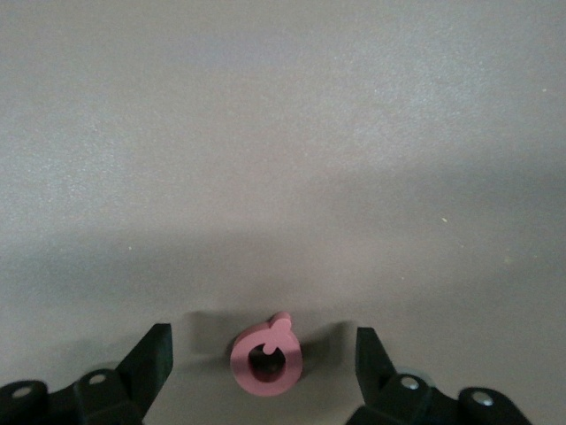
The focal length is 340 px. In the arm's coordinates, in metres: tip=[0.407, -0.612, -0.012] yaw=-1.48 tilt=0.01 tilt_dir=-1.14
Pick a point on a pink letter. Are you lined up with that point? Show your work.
Pink letter: at (266, 357)
Where the gripper would land: (264, 346)
Error right in the picture ≈ 0.001 m
Error up in the picture ≈ -0.004 m
Picture right, in the arm's axes = (cos(yaw), sin(yaw)) = (cos(-1.48), sin(-1.48)) = (0.091, -0.996)
Picture up, in the arm's axes = (-sin(yaw), cos(yaw)) = (0.996, 0.091)
Move = error right × picture right + error up × picture up = 0.001 × (0.091, -0.996) + (-0.004) × (0.996, 0.091) = (-0.004, -0.001) m
New position = tip + move = (0.407, -0.612) + (-0.004, -0.001) = (0.403, -0.613) m
Length of the move = √((-0.004)² + (-0.001)²) = 0.004 m
Lined up (within 0.02 m)? 0.004 < 0.02, so yes
